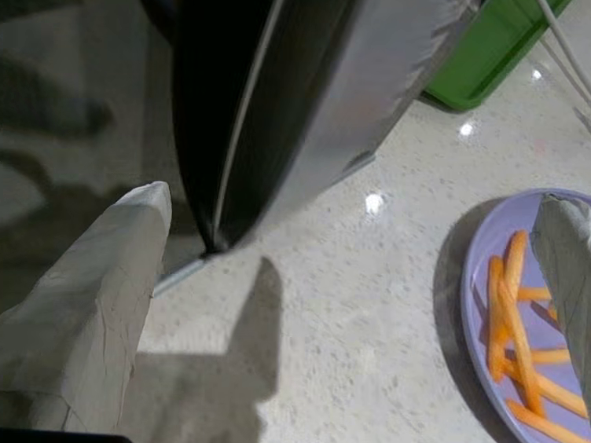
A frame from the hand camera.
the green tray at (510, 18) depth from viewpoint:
43.7 centimeters
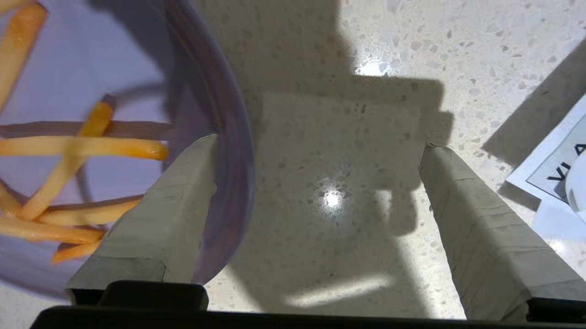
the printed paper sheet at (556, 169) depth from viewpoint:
12.2 centimeters
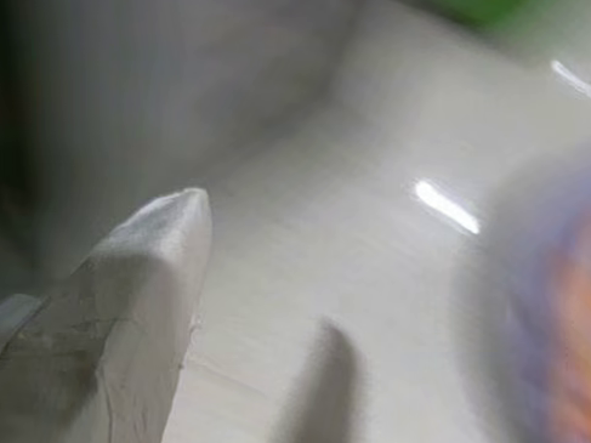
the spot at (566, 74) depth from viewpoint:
36.1 centimeters
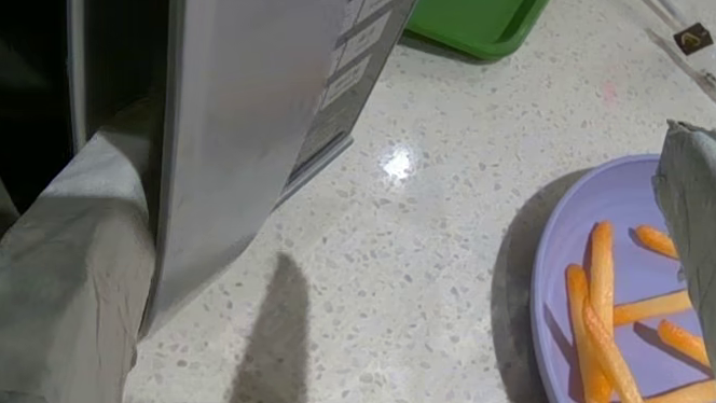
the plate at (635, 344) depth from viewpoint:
30.2 centimeters
